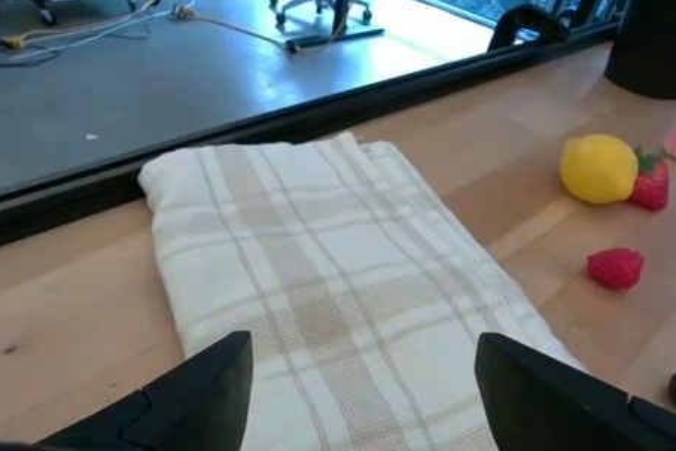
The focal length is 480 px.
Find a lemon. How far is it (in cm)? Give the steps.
Pixel: (599, 161)
Edges: (599, 134), (599, 203)
Apparent size = 203 - 134 = 69 px
True size ≈ 4.6 cm
Distance = focal length · true size / apparent size = 480 · 4.6 / 69 = 32.0 cm
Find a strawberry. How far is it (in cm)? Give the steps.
Pixel: (615, 265)
Edges: (615, 249), (615, 289)
Apparent size = 289 - 249 = 40 px
True size ≈ 2.3 cm
Distance = focal length · true size / apparent size = 480 · 2.3 / 40 = 27.6 cm
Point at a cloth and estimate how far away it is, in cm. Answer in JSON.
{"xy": [317, 253], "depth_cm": 24.8}
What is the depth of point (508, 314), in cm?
22.8
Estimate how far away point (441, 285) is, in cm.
23.4
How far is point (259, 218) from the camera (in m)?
0.27
